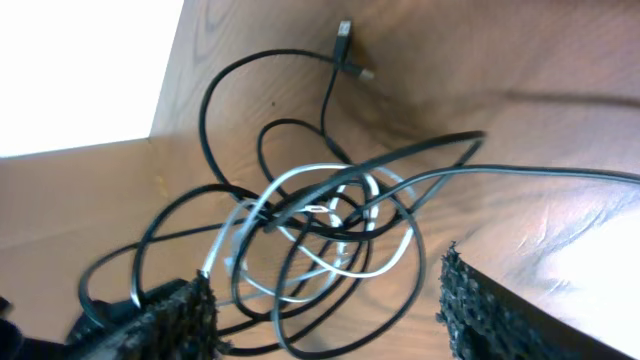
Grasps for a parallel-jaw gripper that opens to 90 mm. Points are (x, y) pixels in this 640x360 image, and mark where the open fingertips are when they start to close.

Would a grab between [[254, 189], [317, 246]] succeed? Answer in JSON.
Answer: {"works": true}

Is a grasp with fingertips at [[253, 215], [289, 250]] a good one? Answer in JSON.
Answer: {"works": true}

